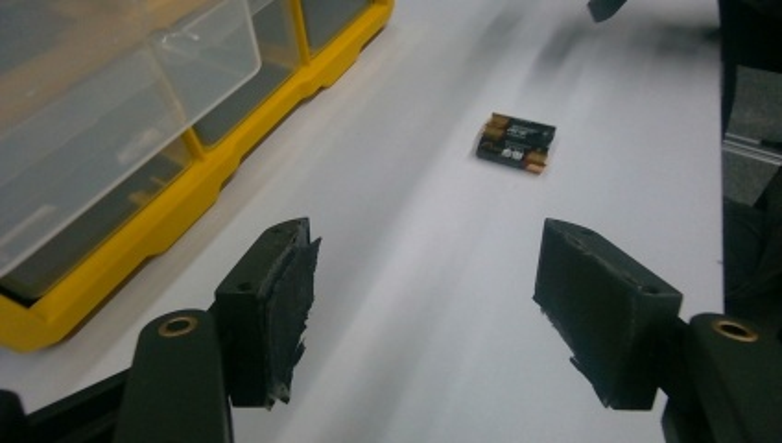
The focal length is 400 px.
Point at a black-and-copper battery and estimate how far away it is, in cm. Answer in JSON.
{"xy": [513, 143], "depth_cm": 29.3}
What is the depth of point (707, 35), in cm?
40.2
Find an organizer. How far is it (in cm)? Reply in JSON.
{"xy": [139, 207], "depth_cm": 23.3}
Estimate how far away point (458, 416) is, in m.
0.193
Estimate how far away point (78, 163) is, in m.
0.184
